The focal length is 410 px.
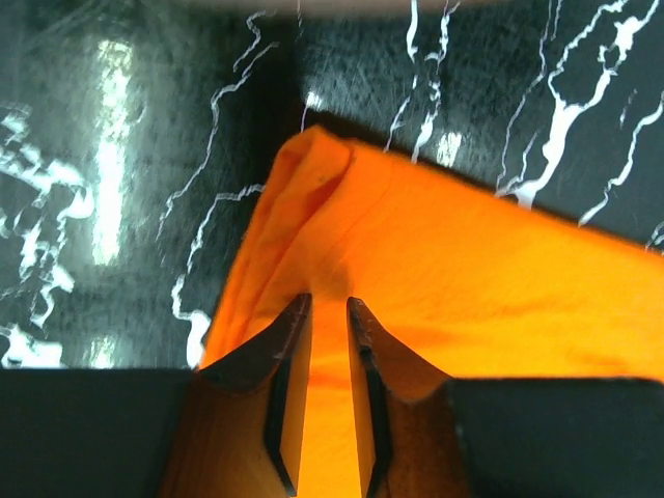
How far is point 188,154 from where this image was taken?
118mm

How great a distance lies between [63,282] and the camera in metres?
0.131

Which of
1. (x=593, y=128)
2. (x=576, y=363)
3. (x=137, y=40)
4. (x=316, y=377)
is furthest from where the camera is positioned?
(x=576, y=363)

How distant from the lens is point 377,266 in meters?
0.149

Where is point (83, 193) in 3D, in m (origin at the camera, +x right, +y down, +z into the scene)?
(-0.073, -0.017, 0.117)

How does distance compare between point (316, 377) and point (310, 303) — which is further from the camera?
point (316, 377)

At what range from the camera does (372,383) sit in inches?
2.87

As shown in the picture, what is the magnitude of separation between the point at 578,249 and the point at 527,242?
1.08 inches

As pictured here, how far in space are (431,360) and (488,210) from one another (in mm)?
74

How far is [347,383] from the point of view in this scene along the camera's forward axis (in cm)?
18.3

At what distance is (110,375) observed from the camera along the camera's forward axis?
1.31 inches

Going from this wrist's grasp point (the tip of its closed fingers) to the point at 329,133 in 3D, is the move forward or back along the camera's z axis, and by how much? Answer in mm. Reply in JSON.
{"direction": "back", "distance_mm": 25}

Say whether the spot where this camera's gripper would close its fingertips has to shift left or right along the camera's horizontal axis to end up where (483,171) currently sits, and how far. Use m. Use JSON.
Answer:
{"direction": "right", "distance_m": 0.056}

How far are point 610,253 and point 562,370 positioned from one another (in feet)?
0.213

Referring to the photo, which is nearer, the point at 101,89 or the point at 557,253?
the point at 101,89

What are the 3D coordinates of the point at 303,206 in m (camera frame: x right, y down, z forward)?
(-0.010, -0.015, 0.132)

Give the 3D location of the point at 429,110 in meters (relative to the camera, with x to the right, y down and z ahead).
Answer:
(0.030, -0.045, 0.127)

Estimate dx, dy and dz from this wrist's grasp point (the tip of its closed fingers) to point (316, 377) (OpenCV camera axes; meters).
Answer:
(-0.005, 0.035, 0.028)

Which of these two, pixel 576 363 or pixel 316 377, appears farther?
pixel 576 363

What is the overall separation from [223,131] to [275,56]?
25mm

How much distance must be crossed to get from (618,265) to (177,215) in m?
0.181

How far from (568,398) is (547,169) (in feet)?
0.455

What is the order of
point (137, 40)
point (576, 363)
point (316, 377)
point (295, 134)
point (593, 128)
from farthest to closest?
1. point (576, 363)
2. point (316, 377)
3. point (593, 128)
4. point (295, 134)
5. point (137, 40)

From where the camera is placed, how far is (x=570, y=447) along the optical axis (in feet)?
0.098

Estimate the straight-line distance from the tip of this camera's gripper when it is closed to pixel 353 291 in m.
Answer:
0.011

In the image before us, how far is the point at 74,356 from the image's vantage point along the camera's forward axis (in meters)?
0.147

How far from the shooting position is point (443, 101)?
127 millimetres
